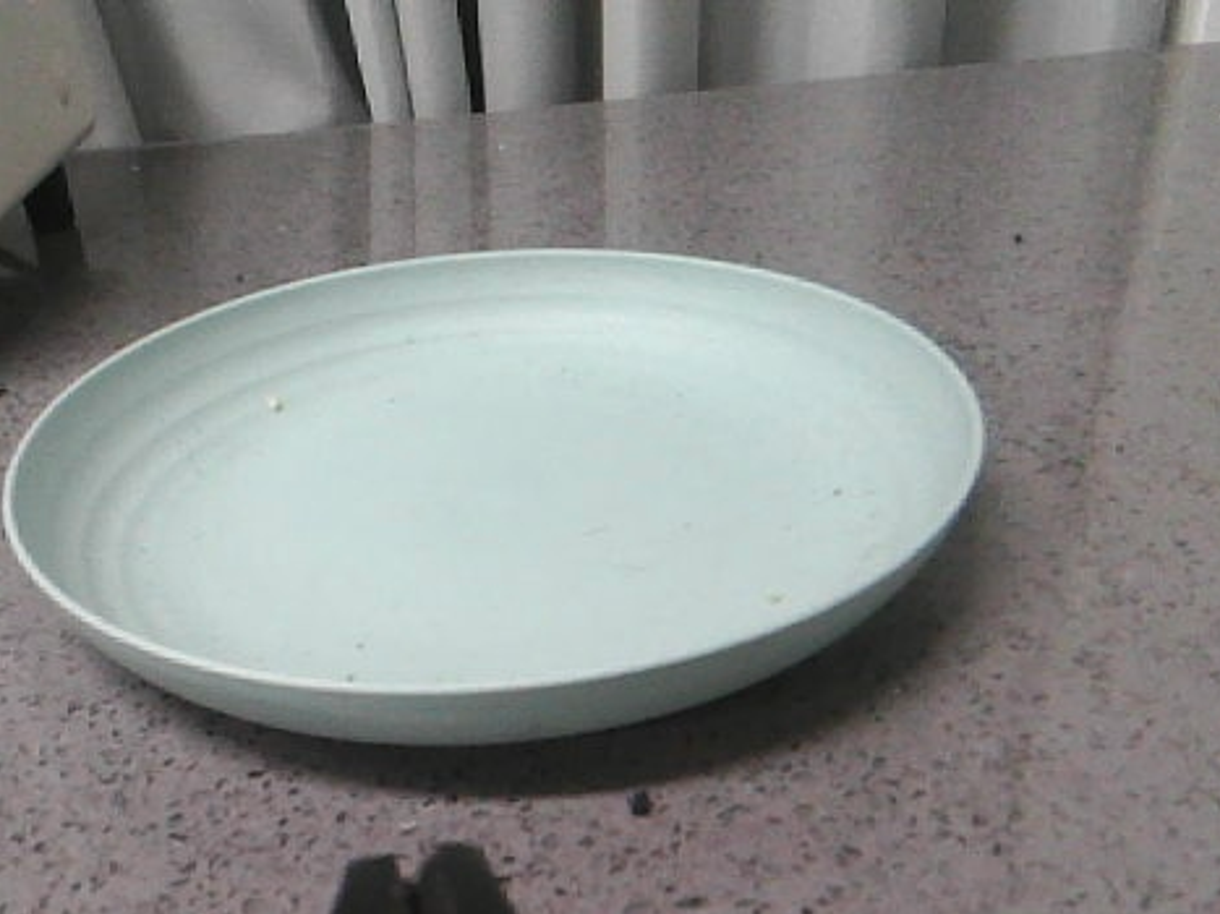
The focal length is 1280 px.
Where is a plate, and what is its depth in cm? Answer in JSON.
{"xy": [476, 497], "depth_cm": 29.5}
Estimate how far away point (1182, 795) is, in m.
0.20
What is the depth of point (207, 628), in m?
0.26
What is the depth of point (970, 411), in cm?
25.3
